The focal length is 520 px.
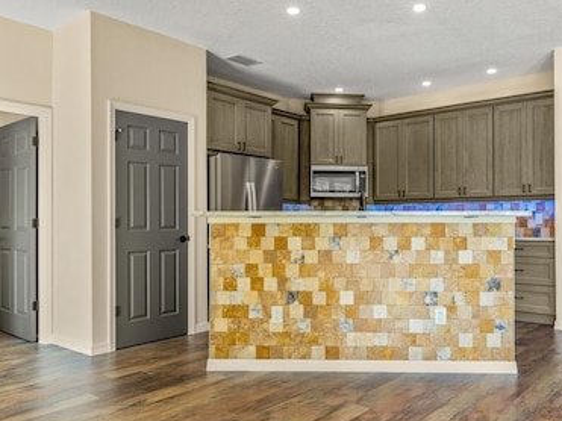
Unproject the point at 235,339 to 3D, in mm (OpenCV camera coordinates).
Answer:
(-312, 922, 3720)

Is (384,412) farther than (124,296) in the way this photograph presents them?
No

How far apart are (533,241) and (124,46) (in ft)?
14.2

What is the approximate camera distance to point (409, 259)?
356cm

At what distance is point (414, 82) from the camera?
20.3ft

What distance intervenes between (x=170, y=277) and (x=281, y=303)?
1.51m

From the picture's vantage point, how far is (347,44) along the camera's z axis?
4.93m

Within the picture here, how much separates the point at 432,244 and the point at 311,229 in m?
0.86

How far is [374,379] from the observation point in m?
3.37

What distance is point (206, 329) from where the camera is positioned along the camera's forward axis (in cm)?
505

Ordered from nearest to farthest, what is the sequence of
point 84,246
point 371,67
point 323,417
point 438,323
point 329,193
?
point 323,417
point 438,323
point 84,246
point 371,67
point 329,193

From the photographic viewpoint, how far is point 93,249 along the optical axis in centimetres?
433

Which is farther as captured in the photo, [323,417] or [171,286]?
[171,286]

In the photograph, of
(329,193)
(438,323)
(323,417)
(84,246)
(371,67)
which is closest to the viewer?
(323,417)

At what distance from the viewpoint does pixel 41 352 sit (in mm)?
4444

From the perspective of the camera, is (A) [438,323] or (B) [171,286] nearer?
(A) [438,323]

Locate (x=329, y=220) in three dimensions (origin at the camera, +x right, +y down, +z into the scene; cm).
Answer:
(35, 7, 363)

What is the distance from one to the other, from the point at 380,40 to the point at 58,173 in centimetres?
310

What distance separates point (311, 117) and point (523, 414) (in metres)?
4.81

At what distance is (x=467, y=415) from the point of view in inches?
105

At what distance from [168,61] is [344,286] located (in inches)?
106

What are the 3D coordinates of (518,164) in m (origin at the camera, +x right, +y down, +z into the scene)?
(2.70, -0.53, 5.64)

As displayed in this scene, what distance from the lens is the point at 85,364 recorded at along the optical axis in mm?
4002
